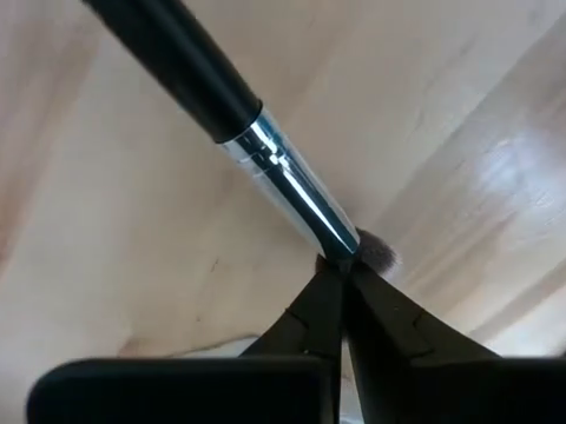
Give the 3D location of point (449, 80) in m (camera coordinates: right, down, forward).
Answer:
(0.044, -0.035, 0.098)

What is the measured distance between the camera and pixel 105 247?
11.4cm

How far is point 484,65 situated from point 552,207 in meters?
0.068

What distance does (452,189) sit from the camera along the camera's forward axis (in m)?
0.120

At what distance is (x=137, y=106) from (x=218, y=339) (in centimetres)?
9.1

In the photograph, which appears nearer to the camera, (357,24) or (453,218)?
(357,24)

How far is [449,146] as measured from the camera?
110 mm

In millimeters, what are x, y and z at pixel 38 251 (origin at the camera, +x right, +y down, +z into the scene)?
(-69, 11, 112)

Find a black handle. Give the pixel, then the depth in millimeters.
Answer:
(173, 61), 68 millimeters

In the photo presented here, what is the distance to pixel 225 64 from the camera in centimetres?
7.2

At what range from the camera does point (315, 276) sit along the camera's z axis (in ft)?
0.308

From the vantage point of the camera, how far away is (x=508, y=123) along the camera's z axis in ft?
0.355

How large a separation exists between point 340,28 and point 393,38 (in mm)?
14

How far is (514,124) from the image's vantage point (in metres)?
0.109

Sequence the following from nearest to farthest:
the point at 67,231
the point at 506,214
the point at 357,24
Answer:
the point at 357,24
the point at 67,231
the point at 506,214

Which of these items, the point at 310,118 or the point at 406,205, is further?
the point at 406,205

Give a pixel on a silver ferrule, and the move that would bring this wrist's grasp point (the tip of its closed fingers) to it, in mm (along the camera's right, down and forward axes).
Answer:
(291, 194), offset (-16, -24, -21)

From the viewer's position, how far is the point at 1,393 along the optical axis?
5.71 inches

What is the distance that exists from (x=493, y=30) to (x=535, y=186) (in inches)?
2.34
